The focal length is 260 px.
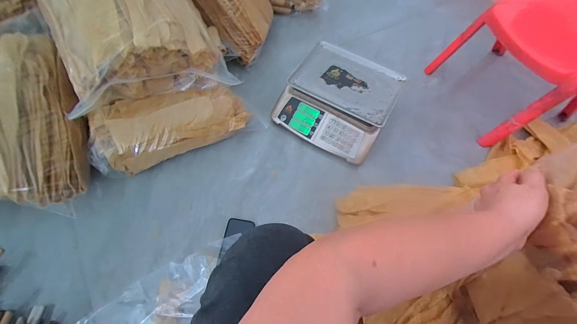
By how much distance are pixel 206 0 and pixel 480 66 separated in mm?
1089

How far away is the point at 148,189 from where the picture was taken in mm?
758

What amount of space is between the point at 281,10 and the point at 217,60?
1.931 ft

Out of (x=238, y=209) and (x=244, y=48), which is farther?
(x=244, y=48)

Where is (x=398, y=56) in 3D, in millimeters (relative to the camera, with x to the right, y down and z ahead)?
(456, -436, 1070)

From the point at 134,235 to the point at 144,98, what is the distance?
379 millimetres

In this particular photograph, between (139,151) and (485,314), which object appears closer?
(485,314)

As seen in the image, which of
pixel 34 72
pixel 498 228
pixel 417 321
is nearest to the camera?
pixel 498 228

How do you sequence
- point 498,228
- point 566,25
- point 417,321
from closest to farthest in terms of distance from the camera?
point 498,228
point 417,321
point 566,25

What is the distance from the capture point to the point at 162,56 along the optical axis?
642 millimetres

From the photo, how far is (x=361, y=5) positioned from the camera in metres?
1.202

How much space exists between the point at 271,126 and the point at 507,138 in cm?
78.3

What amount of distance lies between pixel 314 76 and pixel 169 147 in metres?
0.504

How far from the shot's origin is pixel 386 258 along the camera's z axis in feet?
0.713

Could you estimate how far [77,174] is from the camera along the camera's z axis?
70.7 cm

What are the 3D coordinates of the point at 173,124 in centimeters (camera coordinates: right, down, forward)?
(-32.1, -10.4, 72.1)

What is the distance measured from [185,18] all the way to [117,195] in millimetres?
511

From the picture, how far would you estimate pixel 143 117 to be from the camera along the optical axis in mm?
682

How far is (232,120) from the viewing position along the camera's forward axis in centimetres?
79.4

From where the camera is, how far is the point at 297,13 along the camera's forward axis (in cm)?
113.2

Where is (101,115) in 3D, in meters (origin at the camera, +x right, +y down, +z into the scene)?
(-0.499, -0.123, 0.689)

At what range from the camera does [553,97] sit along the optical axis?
71.4cm
